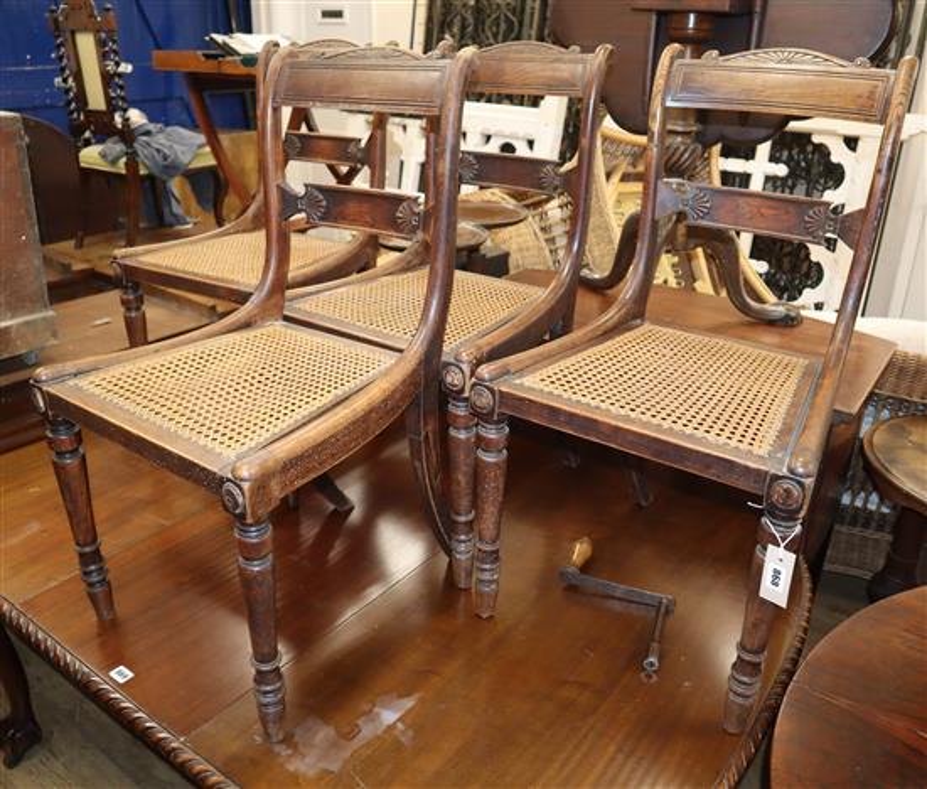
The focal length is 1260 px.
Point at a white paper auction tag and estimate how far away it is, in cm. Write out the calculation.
Position in the image: (777, 575)
Opposite edges: (776, 604), (779, 547)
Apparent span = sqrt((779 - 776)**2 + (604 - 547)**2) = 57 px
True span ~ 6.6 cm
Distance from the camera = focal length * true span / apparent span = 1260 * 6.6 / 57 = 145.9 cm
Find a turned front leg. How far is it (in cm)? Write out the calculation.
Position in the image: (262, 619)
Opposite edges: (251, 523), (273, 740)
Apparent span = sqrt((273 - 251)**2 + (740 - 523)**2) = 218 px
True span ~ 25.4 cm
Distance from the camera = focal length * true span / apparent span = 1260 * 25.4 / 218 = 146.8 cm
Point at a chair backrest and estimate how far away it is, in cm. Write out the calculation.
Position in the image: (364, 203)
Opposite edges: (348, 51), (408, 351)
Apparent span = sqrt((408 - 348)**2 + (351 - 51)**2) = 306 px
True span ~ 42.3 cm
Distance from the camera = focal length * true span / apparent span = 1260 * 42.3 / 306 = 174.2 cm
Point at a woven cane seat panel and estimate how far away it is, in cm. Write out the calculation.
Position in the image: (236, 385)
Opposite edges: (61, 395), (388, 364)
Apparent span = sqrt((388 - 61)**2 + (395 - 364)**2) = 328 px
True span ~ 42.7 cm
Distance from the camera = focal length * true span / apparent span = 1260 * 42.7 / 328 = 164.0 cm
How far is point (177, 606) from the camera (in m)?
1.799
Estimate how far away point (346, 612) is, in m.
1.795
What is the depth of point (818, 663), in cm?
134.4
